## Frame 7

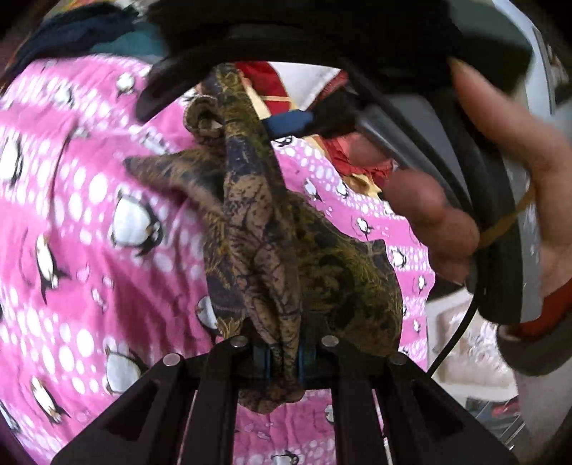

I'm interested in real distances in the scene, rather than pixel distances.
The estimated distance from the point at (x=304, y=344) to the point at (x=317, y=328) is 1.2 centimeters.
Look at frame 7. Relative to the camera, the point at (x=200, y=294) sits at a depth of 19.2 centimeters.
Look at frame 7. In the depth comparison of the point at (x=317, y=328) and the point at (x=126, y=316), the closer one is the point at (x=317, y=328).
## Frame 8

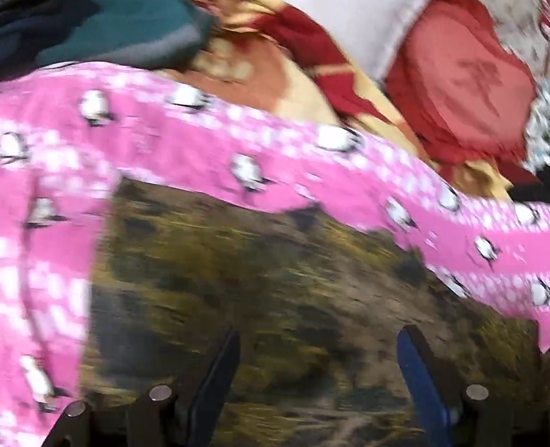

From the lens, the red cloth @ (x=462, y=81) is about 49.4 centimeters away.
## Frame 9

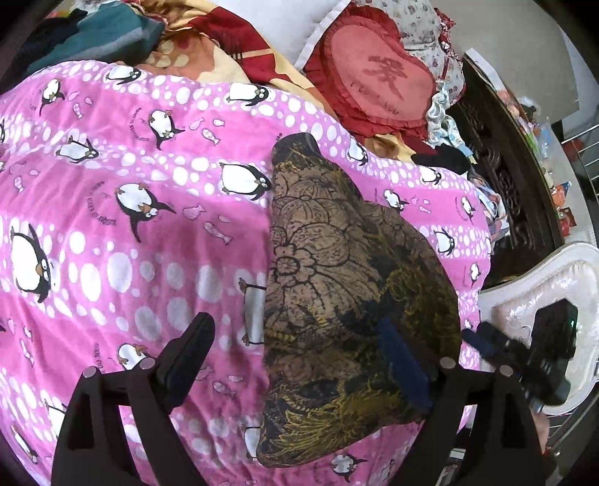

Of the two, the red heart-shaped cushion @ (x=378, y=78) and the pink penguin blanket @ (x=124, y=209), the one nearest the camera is the pink penguin blanket.
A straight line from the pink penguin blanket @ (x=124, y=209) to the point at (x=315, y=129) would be 24.2 centimeters long.
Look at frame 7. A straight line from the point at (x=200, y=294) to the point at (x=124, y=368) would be 10.6 centimeters long.
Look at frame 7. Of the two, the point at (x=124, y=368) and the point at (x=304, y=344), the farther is the point at (x=124, y=368).
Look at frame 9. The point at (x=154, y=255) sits 12.4 centimeters from the camera.
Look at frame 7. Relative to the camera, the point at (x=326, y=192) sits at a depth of 42.5 centimeters.
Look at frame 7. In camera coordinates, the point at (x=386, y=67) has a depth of 5.3 centimeters.
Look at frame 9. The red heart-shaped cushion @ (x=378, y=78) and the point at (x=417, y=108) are 13.1 centimeters apart.
